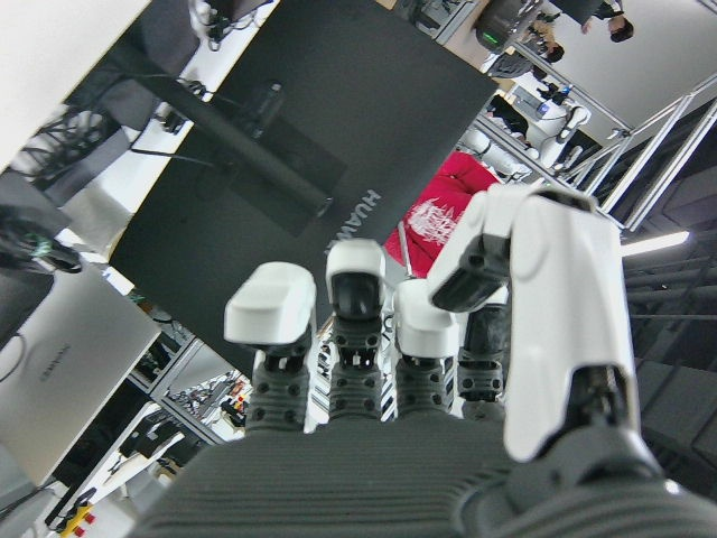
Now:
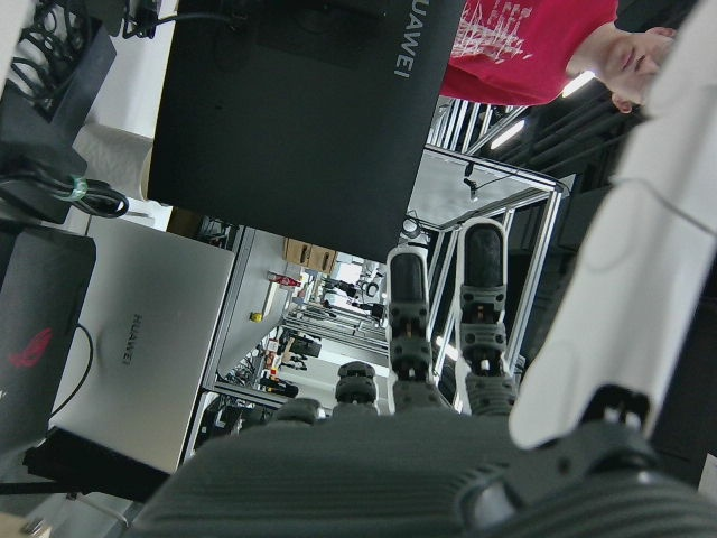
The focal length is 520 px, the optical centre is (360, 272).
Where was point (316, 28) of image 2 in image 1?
[277, 192]
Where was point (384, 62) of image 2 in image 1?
[319, 239]
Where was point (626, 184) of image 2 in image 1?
moved
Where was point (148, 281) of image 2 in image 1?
[86, 322]
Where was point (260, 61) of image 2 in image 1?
[227, 199]
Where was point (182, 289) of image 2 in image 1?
[107, 340]
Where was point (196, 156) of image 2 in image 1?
[153, 248]
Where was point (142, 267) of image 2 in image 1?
[87, 309]
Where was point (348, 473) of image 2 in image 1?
on the gripper
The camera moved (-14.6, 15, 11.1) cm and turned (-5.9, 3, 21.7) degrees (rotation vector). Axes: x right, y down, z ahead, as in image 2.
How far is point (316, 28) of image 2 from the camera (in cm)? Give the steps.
In image 1: (277, 192)
Lens distortion: small
Without the rotation = (277, 192) rotated by (5.9, -3, -21.7) degrees = (213, 179)
Disparity in y = 179 - 28 = 151 px
Pixels from centre = 179 - 272 = -93 px
Depth = (focal length * move down - pixels from centre * move ahead) / disparity = (520 * 15 - (-93) * 11.1) / 151 = (7800 - (-1032.3)) / 151 = 8832.3 / 151 = 58.5 cm
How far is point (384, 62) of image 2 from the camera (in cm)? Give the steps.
In image 1: (319, 239)
Lens distortion: small
Without the rotation = (319, 239) rotated by (5.9, -3, -21.7) degrees = (272, 209)
Disparity in y = 209 - 62 = 147 px
Pixels from centre = 209 - 272 = -63 px
Depth = (focal length * move down - pixels from centre * move ahead) / disparity = (520 * 15 - (-63) * 11.1) / 147 = (7800 - (-699.3)) / 147 = 8499.3 / 147 = 57.8 cm
